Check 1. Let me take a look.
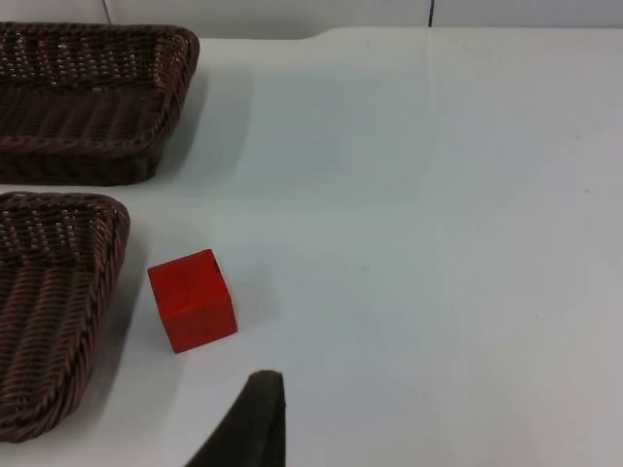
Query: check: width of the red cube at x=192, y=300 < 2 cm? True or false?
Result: false
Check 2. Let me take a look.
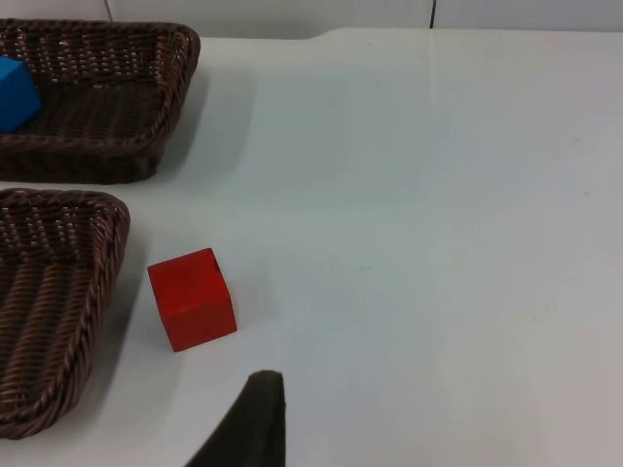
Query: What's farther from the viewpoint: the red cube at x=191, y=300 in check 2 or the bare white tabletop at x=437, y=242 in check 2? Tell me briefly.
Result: The farther one is the bare white tabletop.
